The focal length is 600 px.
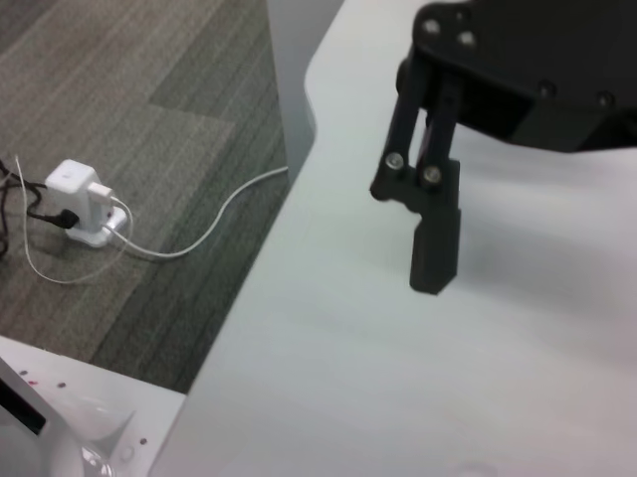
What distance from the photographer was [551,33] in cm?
16.9

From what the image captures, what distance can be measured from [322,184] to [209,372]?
0.11m

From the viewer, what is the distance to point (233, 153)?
1.39m

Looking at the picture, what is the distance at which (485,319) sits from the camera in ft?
0.80

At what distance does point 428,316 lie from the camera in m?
0.25

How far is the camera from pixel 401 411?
223 millimetres

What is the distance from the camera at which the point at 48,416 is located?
0.60 metres

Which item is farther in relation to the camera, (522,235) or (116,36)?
(116,36)

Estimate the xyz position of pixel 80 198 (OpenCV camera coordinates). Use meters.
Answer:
(-0.448, -0.077, 1.111)

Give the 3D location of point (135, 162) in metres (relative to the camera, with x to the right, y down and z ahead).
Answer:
(-0.431, -0.178, 1.381)

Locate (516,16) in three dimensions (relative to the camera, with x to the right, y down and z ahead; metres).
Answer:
(0.053, -0.063, 0.170)

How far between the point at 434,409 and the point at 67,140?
141.1cm

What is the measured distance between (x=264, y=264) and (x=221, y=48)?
147.9 cm

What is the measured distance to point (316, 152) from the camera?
0.31 m

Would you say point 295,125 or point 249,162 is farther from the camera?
point 249,162

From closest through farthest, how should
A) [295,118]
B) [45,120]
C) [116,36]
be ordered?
[295,118]
[45,120]
[116,36]

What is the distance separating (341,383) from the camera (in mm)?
230

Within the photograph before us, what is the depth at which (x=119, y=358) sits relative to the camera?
1.09m

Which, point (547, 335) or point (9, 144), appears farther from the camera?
point (9, 144)

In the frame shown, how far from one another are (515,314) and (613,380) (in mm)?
42

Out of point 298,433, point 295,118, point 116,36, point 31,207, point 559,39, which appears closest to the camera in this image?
point 559,39

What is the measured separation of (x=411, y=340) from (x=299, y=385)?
0.05 meters

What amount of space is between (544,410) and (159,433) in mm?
605
